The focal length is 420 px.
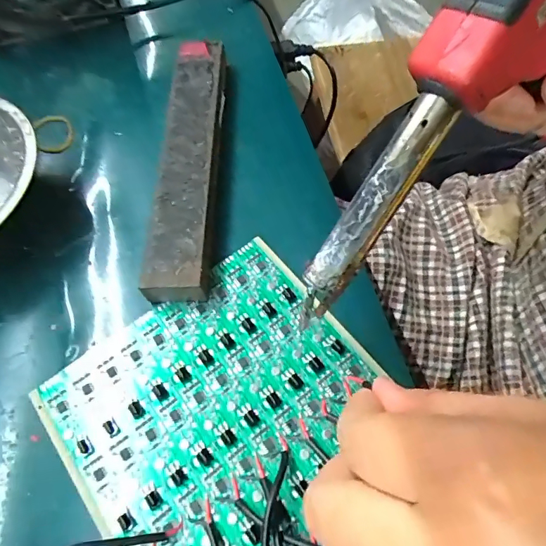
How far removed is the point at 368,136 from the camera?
55.5 centimetres

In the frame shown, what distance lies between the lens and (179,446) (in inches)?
7.69

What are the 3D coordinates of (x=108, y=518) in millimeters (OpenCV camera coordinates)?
(-72, 106, 184)

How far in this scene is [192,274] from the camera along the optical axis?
216mm

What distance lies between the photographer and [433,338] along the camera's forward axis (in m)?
0.29

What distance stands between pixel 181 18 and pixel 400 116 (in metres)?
0.33

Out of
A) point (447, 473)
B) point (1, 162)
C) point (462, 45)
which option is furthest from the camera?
point (1, 162)

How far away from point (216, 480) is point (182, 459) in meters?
0.02

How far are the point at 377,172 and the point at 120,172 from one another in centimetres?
17.8

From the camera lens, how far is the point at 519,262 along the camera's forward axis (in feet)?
0.96

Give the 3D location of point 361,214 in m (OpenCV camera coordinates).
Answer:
(0.034, -0.023, 0.165)

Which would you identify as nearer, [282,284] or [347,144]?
[282,284]

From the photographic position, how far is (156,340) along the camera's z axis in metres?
0.22

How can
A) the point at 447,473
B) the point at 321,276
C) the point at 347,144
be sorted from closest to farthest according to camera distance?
1. the point at 447,473
2. the point at 321,276
3. the point at 347,144

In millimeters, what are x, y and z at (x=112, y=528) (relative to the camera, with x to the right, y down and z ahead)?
(-69, 110, 182)

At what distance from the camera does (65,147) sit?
28.4 cm

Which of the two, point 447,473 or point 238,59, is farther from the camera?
point 238,59

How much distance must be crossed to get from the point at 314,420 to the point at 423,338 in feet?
0.41

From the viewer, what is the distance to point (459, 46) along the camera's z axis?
0.462 feet

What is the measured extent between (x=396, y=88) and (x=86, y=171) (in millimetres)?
469

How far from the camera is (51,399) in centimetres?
20.6

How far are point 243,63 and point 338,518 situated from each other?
0.31 metres

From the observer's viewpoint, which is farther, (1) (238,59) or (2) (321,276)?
(1) (238,59)
